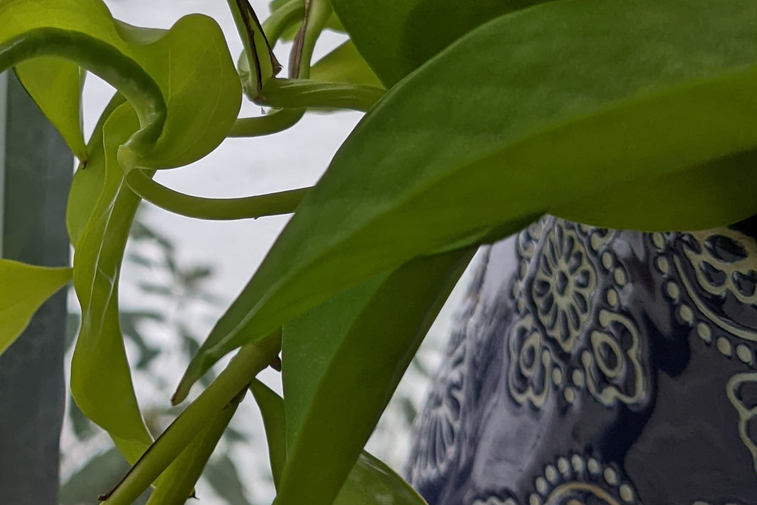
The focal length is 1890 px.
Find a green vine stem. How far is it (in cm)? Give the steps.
Position in the image: (216, 202)
Edge pixels: (132, 187), (296, 208)
Apparent size = sqrt((296 - 132)^2 + (208 - 187)^2) = 165 px
Physical size ≈ 3.8 cm
Depth = focal length * physical size / apparent size = 1890 * 3.8 / 165 = 43.5 cm
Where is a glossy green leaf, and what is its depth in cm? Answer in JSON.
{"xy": [328, 440], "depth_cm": 33.4}
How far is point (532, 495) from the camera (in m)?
0.48
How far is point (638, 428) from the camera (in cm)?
44.9
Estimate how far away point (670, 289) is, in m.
0.44
